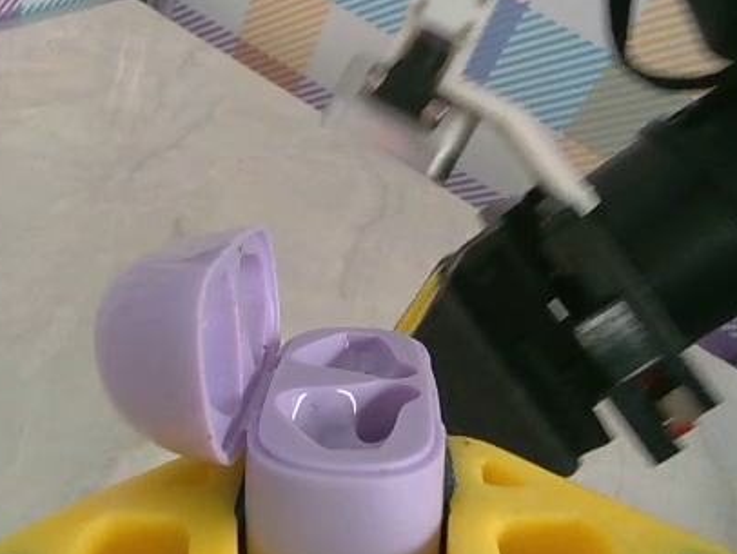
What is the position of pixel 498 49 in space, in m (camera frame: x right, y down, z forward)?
(0.123, -0.215, 0.665)

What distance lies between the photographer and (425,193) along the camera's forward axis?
2.137ft

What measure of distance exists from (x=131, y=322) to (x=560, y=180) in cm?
14.2

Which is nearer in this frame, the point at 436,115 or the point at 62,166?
the point at 436,115

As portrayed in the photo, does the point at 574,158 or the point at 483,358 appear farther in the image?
the point at 574,158

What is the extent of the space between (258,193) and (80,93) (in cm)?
16.7

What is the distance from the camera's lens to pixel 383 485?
0.210 feet

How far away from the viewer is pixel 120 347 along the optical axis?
68 mm

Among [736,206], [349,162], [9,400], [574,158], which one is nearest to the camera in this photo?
[736,206]

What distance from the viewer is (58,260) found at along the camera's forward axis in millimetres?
426

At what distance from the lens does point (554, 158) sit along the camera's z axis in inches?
7.36

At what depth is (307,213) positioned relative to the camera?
22.02 inches

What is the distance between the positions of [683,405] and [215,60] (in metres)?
0.604

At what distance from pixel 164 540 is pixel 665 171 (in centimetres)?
16.3

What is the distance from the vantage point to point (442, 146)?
0.194 meters

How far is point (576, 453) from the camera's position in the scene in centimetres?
19.3

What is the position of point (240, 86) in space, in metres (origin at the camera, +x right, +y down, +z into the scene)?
(-0.122, -0.182, 0.663)

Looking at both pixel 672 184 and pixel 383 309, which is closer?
pixel 672 184

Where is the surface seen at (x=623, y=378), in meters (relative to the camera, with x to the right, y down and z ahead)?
(0.059, 0.023, 0.171)

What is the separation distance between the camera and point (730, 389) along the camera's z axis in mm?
616

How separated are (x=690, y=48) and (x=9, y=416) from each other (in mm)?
580

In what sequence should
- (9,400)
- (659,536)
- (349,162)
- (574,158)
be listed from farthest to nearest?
1. (574,158)
2. (349,162)
3. (9,400)
4. (659,536)

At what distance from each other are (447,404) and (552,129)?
542mm
